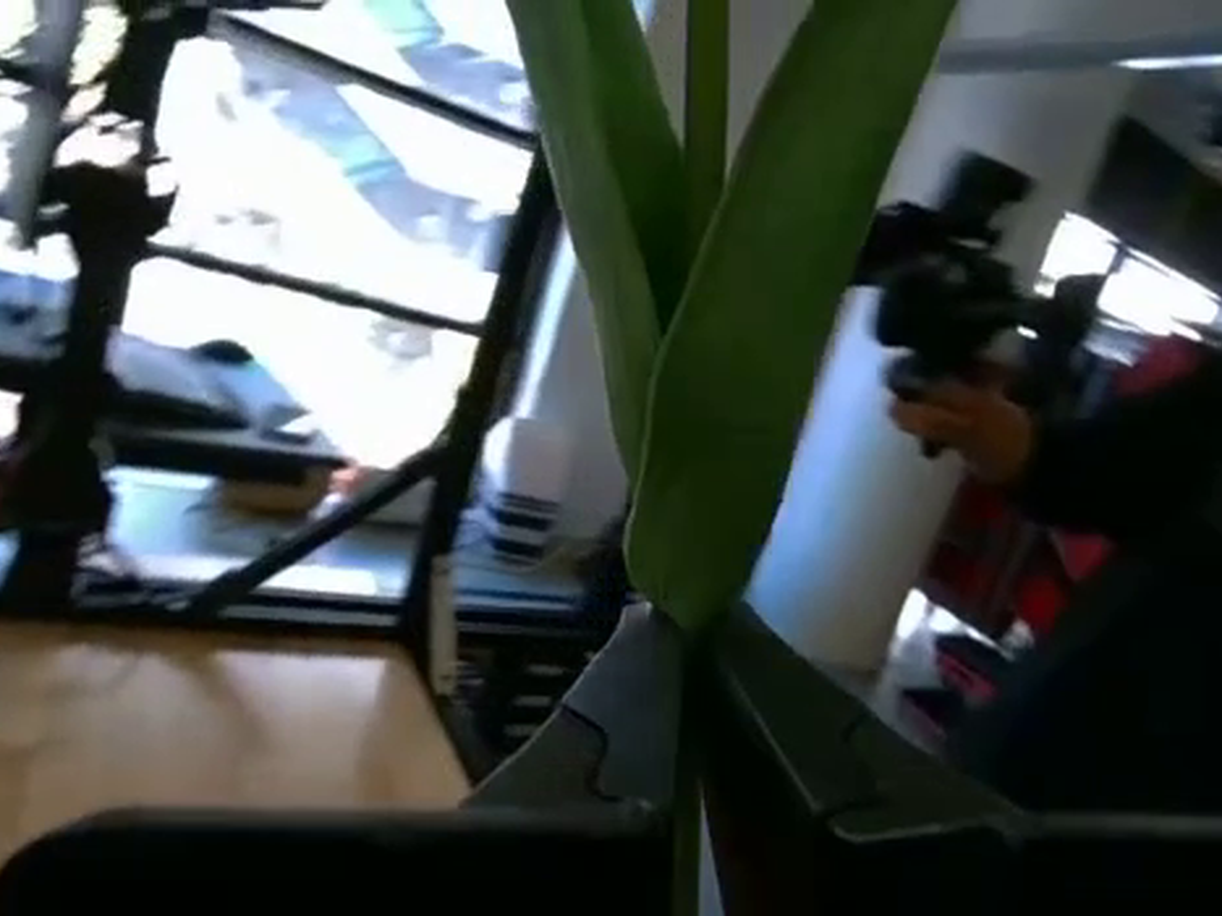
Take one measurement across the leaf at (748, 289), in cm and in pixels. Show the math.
True size ≈ 1.7 cm
Endpoints: (695, 271), (833, 319)
Apparent size = √((833 − 695)² + (319 − 271)²) = 146 px
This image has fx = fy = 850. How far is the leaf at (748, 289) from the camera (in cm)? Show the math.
Distance = focal length × true size / apparent size = 850 × 1.7 / 146 = 9.9 cm
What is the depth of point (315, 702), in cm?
77.0
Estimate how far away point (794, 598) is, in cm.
406.9
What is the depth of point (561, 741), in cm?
6.6
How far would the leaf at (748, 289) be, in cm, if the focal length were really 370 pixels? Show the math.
Distance = focal length × true size / apparent size = 370 × 1.7 / 146 = 4.3 cm
